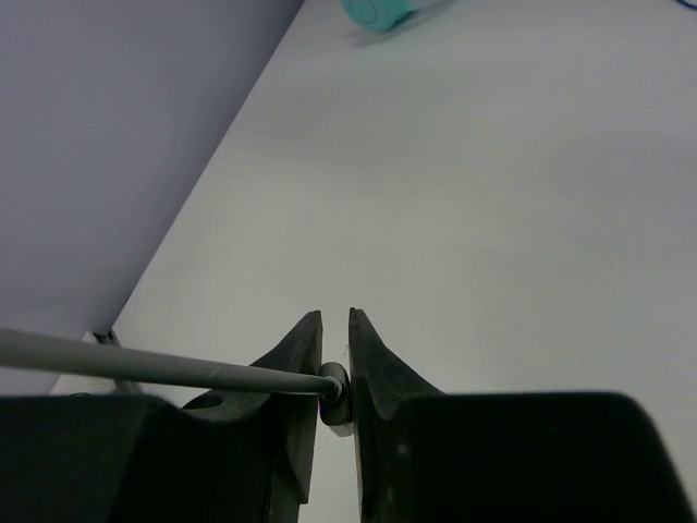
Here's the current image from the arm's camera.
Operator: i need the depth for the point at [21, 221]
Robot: around 23.2 inches
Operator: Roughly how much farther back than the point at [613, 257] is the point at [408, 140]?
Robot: around 5.8 inches
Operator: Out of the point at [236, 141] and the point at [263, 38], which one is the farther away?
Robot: the point at [263, 38]
